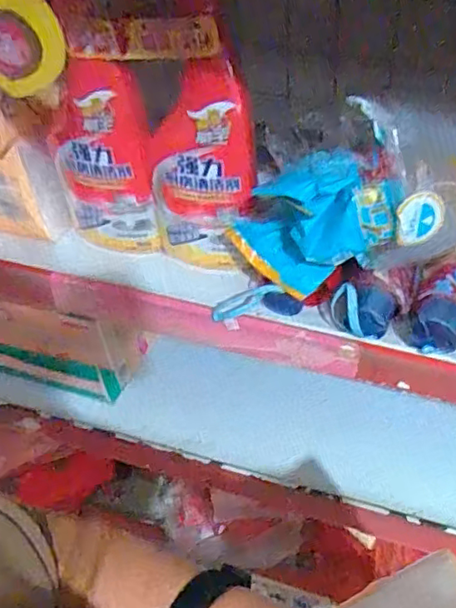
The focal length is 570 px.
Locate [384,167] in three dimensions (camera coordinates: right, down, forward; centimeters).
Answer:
(11.5, -9.4, 40.8)

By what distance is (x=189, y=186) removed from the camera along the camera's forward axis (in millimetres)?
501

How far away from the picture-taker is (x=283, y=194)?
400 millimetres

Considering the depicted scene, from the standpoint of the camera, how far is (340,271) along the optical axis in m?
0.47

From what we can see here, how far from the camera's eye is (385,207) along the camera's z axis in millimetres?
407

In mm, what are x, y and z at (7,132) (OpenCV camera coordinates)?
(-173, -133, 513)

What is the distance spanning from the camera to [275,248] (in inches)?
18.83

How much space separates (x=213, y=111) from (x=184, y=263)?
15.5 cm

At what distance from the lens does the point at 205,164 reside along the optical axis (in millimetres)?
483

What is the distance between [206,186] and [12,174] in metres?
0.18

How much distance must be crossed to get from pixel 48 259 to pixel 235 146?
255 mm

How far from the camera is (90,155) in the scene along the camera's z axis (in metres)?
0.52

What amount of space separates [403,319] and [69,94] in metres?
0.32

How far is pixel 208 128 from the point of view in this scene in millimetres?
463

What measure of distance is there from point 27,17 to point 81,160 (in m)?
0.18

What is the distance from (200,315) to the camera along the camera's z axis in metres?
0.50

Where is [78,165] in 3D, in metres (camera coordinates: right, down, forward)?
(-0.121, -0.112, 0.527)
